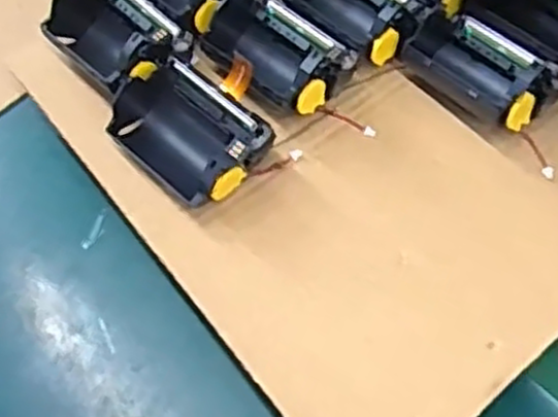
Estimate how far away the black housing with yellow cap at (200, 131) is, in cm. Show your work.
Edge pixels: (125, 82), (244, 180)
Actual size ≈ 7.7 cm
Size in pixels = √((244 − 125)² + (180 − 82)²) = 154 px
Focal length ≈ 760 px
Distance = focal length × actual size / size in pixels = 760 × 7.7 / 154 = 38.0 cm
